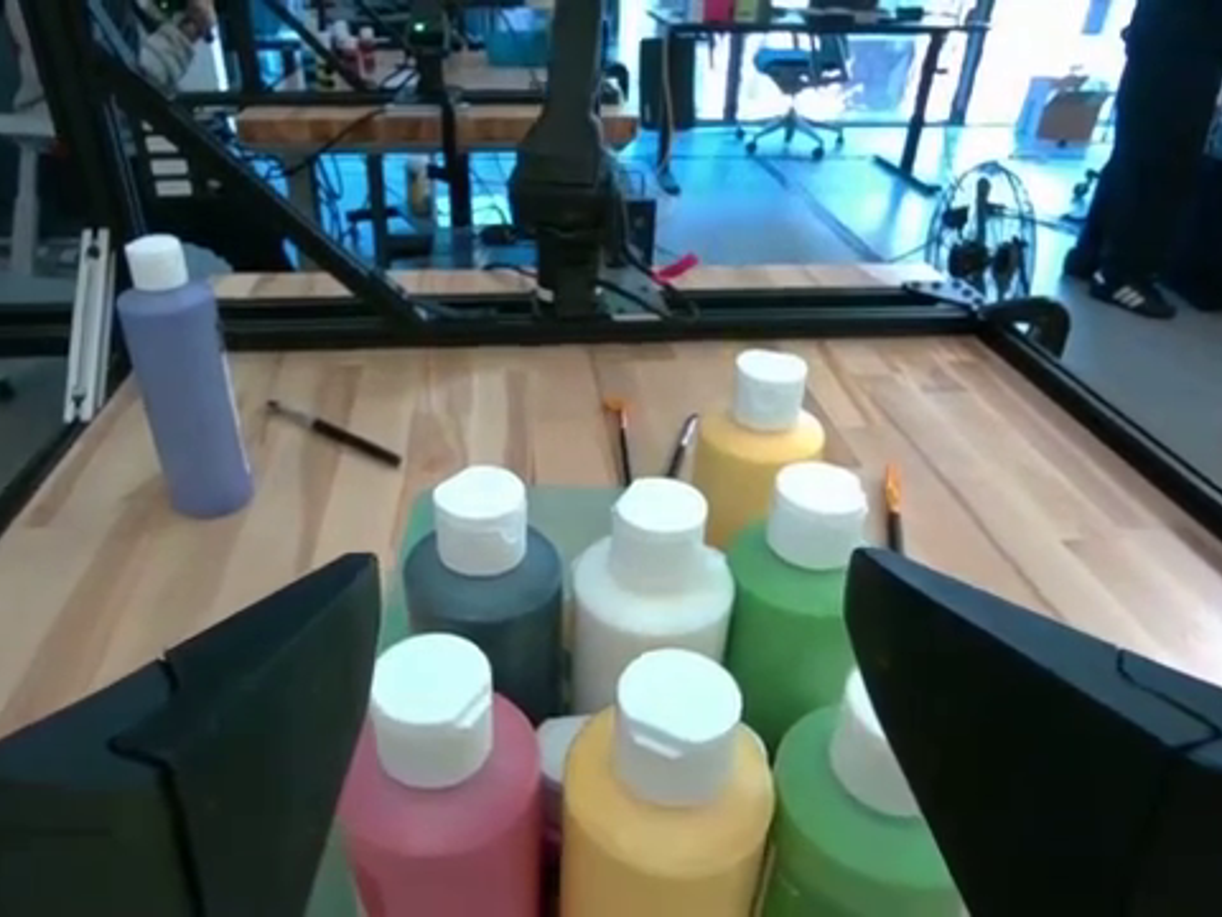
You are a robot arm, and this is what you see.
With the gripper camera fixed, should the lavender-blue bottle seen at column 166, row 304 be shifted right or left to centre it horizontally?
right
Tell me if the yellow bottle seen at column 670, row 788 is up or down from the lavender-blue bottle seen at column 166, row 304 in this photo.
down
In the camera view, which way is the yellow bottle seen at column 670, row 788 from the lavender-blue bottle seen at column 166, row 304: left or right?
right
